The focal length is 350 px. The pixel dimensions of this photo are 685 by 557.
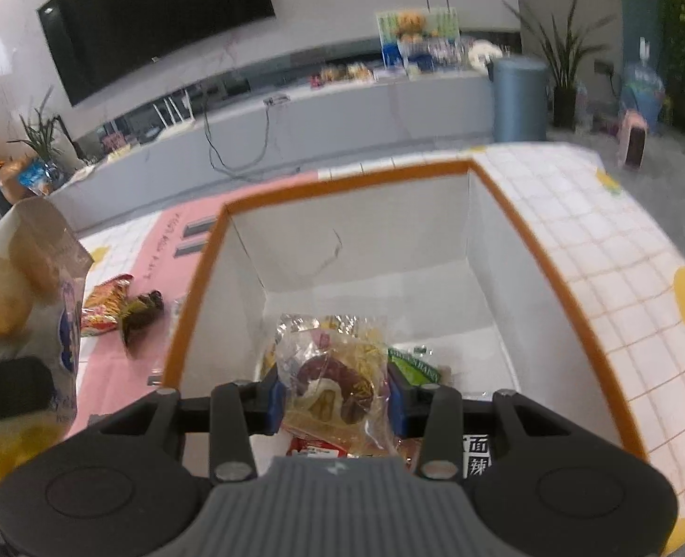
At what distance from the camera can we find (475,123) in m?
1.382

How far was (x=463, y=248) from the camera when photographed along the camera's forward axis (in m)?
0.315

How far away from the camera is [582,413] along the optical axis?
136 mm

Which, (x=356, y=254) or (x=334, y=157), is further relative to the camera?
(x=334, y=157)

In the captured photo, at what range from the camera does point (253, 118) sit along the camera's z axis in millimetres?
1360

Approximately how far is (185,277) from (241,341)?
0.626ft

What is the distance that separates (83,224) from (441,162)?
82.72 inches

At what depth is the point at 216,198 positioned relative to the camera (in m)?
0.537

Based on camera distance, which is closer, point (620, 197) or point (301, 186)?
point (301, 186)

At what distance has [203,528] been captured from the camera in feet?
0.132

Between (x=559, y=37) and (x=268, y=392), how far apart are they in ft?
6.385

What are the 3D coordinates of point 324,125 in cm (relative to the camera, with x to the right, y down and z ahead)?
(-7.3, -64.9, 139.9)

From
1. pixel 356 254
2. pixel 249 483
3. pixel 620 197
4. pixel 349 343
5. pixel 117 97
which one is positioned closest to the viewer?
pixel 249 483

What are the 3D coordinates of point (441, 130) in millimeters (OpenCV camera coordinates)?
(435, -653, 1413)

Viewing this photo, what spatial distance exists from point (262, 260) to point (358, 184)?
4.41 inches

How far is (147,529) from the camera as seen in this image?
0.037 meters

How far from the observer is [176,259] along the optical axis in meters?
0.438
